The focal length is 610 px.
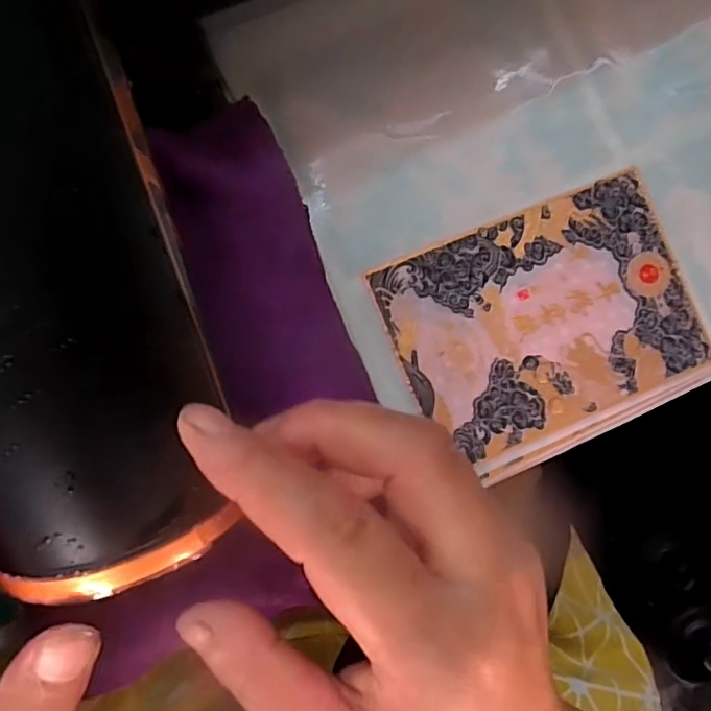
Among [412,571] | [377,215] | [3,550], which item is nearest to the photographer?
[412,571]

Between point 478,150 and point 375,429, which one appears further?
point 478,150

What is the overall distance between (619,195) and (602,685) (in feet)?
0.84

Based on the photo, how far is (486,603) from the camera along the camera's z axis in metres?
0.15

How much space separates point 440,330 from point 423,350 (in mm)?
12

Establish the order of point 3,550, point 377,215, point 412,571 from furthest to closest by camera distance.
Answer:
1. point 377,215
2. point 3,550
3. point 412,571

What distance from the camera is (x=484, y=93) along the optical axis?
11.14 inches

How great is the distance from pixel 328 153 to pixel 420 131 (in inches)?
1.71

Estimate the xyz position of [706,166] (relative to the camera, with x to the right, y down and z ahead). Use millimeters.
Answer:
(164, -88, 282)

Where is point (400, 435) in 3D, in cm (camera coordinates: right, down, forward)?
(1.2, 2.1, 15.4)

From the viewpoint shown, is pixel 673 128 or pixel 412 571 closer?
pixel 412 571

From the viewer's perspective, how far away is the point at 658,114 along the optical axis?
28.2 centimetres

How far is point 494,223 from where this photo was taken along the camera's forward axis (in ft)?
0.90

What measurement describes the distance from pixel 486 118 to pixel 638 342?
0.402 ft

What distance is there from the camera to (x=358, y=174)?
273 mm

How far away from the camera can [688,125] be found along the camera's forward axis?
0.28 meters

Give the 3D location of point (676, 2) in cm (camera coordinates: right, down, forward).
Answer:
(14.7, -16.1, 28.4)

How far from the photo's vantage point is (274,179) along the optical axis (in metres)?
0.24

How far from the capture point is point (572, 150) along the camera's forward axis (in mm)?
280

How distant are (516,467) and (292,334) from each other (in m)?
0.12

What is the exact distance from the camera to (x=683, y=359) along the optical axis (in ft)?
0.88

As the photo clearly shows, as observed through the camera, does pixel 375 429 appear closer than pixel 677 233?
Yes

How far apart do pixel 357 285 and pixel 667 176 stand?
15.3 cm
